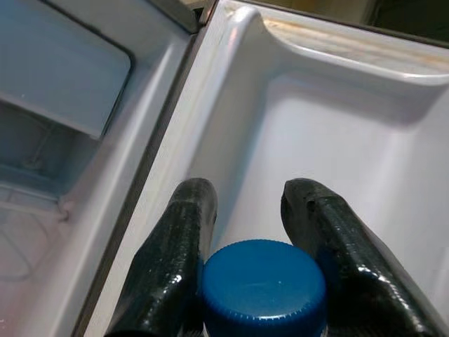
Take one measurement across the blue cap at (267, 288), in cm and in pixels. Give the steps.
True size: about 2.6 cm
Edge pixels: (202, 288), (325, 288)
Size in the image = 325 - 202 = 123 px
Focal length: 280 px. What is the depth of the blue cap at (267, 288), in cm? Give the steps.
Depth = focal length * true size / size in the image = 280 * 2.6 / 123 = 5.9 cm
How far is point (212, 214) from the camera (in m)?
0.083
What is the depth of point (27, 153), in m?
0.488
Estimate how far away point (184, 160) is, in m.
0.182
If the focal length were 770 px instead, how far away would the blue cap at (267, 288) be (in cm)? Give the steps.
Depth = focal length * true size / size in the image = 770 * 2.6 / 123 = 16.3 cm
